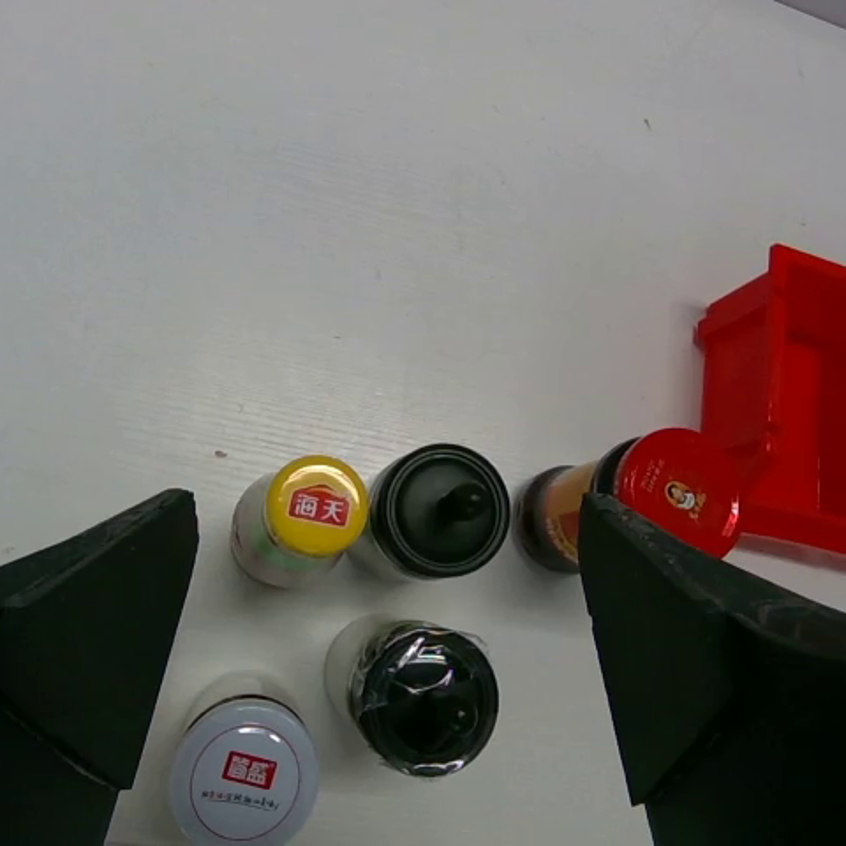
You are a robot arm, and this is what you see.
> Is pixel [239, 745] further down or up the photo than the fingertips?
Down
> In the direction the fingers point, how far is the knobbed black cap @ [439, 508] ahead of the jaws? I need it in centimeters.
8.4 cm
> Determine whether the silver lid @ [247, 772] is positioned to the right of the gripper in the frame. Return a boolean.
False
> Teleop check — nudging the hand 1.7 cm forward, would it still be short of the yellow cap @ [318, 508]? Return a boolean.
True
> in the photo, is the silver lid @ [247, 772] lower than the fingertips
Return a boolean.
True
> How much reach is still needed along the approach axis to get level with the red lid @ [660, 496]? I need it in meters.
0.093 m
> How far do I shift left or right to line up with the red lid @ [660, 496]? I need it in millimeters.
Right 118 mm
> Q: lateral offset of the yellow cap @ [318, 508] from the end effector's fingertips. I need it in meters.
Left 0.023 m
